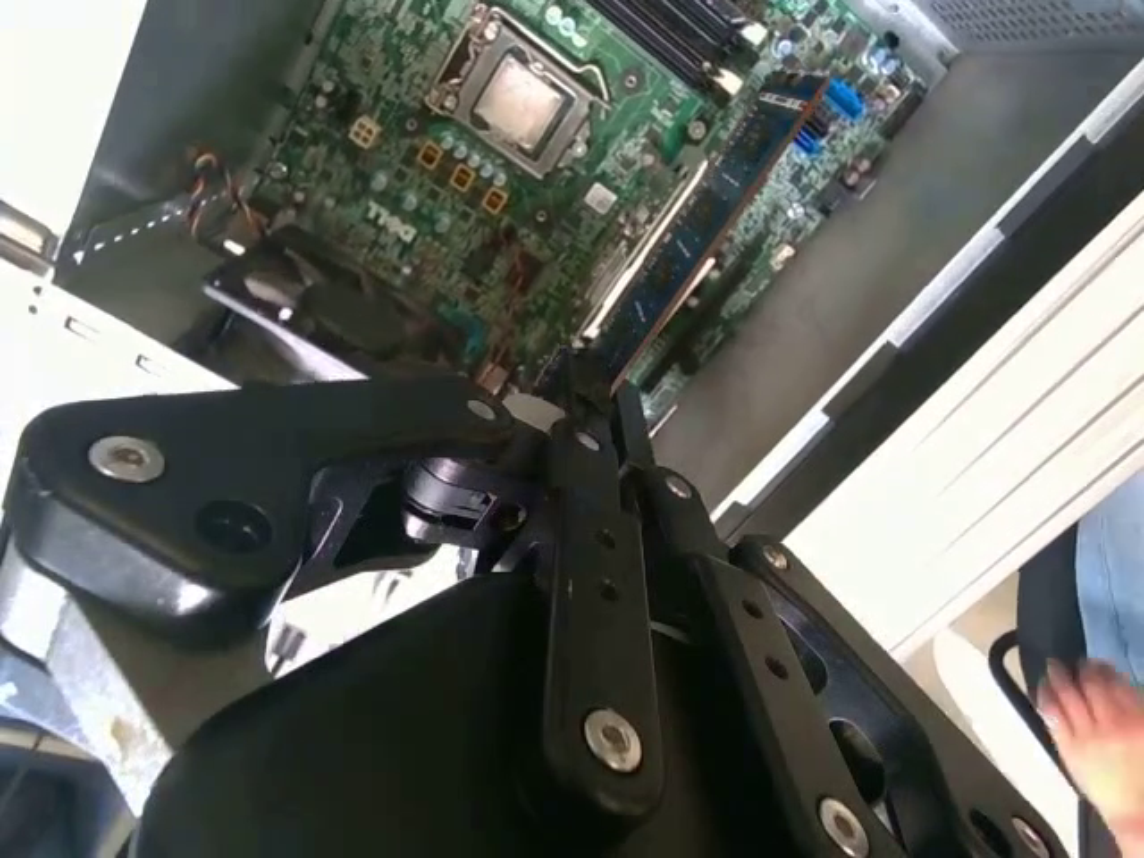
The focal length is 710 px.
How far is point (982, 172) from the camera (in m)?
0.273
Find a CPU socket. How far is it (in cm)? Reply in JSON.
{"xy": [503, 81], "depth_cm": 32.7}
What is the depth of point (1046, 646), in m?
0.875
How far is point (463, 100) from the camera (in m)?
0.331
